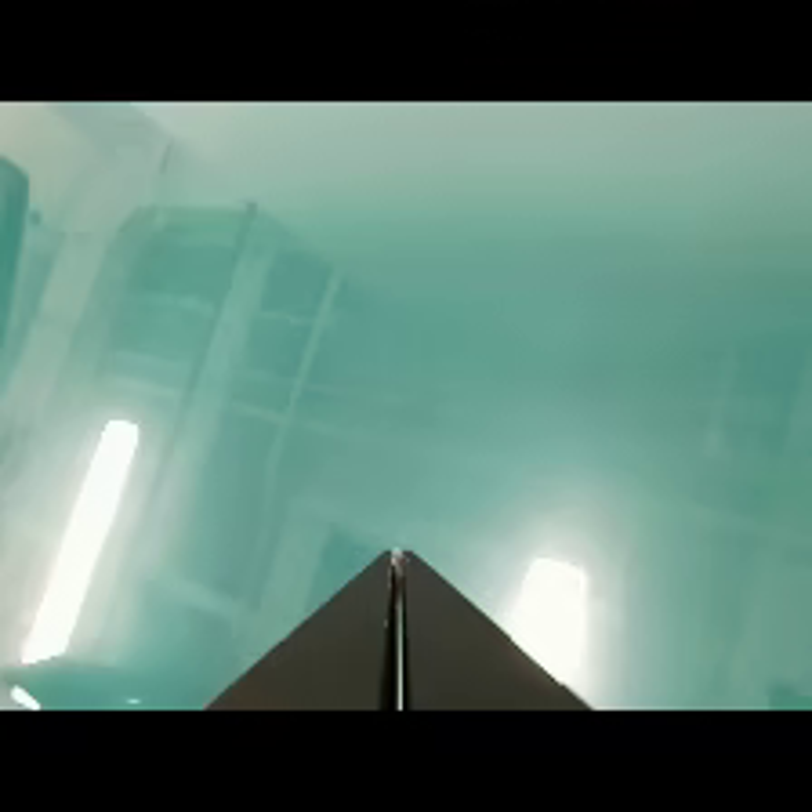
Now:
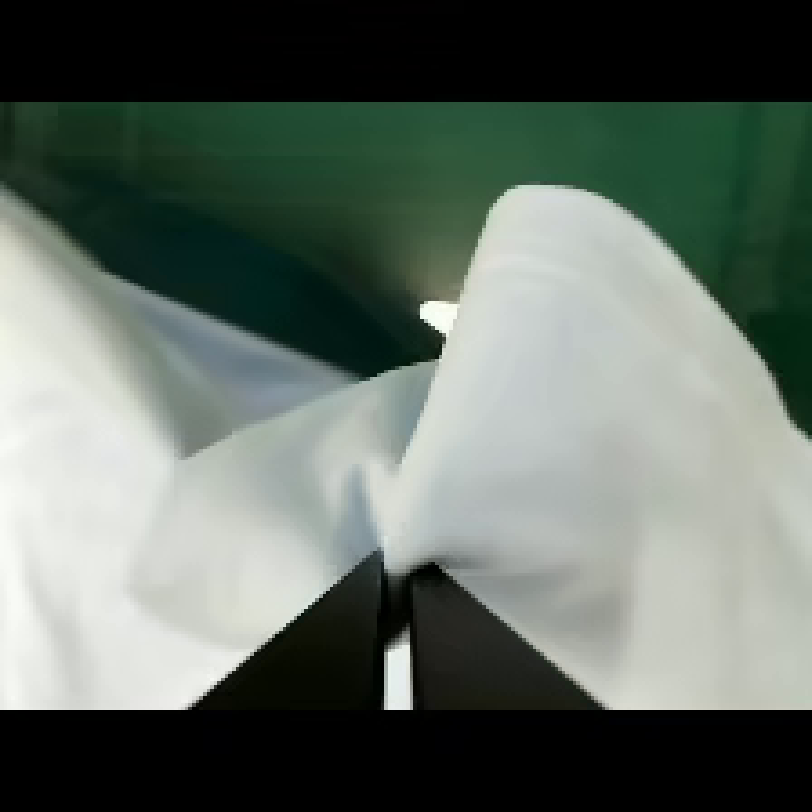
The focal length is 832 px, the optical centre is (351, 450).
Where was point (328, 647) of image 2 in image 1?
on the gripper
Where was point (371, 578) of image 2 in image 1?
on the gripper
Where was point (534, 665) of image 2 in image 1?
on the gripper
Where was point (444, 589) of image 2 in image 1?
on the gripper
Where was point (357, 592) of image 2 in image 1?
on the gripper
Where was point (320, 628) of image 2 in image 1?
on the gripper
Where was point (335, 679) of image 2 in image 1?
on the gripper
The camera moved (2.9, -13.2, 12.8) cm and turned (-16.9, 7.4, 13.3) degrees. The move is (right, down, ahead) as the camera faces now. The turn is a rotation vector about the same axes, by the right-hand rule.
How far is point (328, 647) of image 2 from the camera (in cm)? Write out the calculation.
Same point in image 1: it moves with the camera, so can't triangulate
Depth by eye: about 12.1 cm
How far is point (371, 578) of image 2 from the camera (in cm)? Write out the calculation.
Same point in image 1: it moves with the camera, so can't triangulate
Depth by eye: about 15.0 cm
